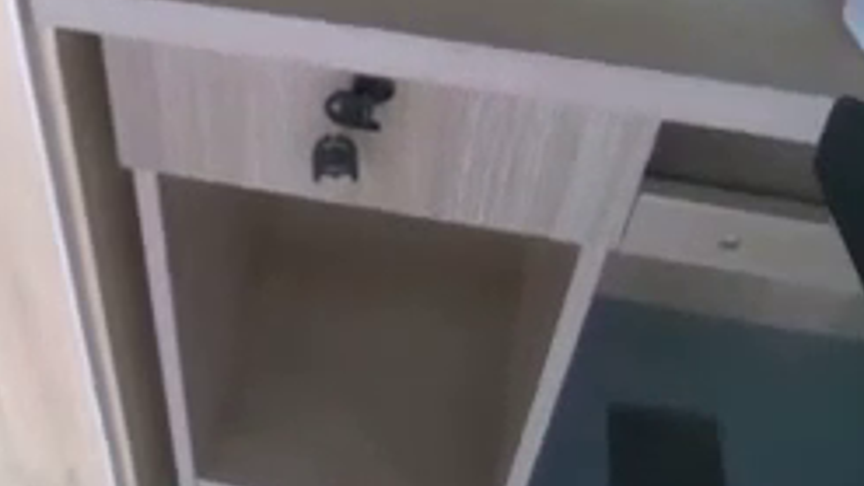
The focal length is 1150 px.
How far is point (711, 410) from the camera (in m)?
1.152
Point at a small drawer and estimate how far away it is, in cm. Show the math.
Pixel: (473, 159)
Endpoints: (112, 103), (638, 183)
Span in the image = √((638 - 112)² + (183 - 103)²) = 532 px
Physical span ≈ 28.4 cm
Depth = focal length × physical span / span in the image = 1150 × 28.4 / 532 = 61.4 cm
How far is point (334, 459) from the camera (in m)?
1.010
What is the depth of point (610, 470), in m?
1.114
